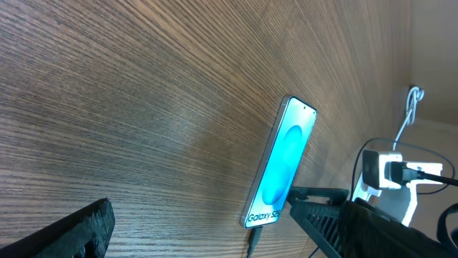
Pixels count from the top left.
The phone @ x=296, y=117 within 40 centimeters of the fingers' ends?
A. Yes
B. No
A
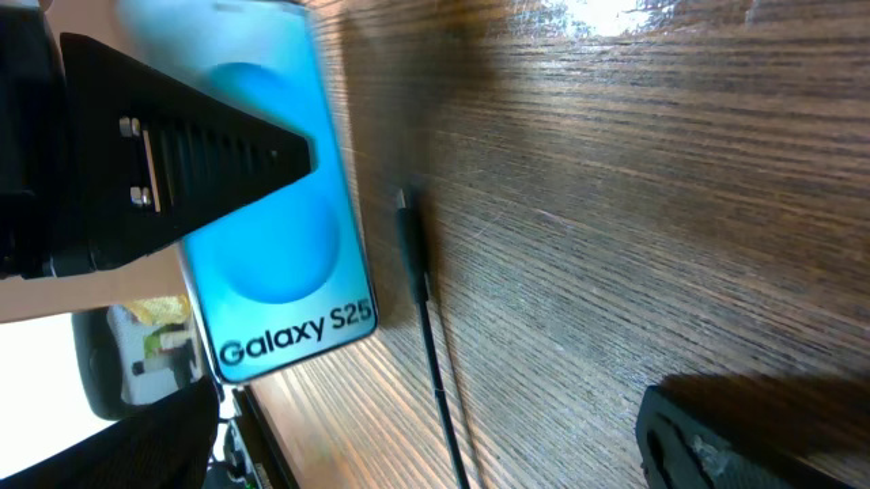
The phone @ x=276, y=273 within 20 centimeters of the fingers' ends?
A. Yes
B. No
A
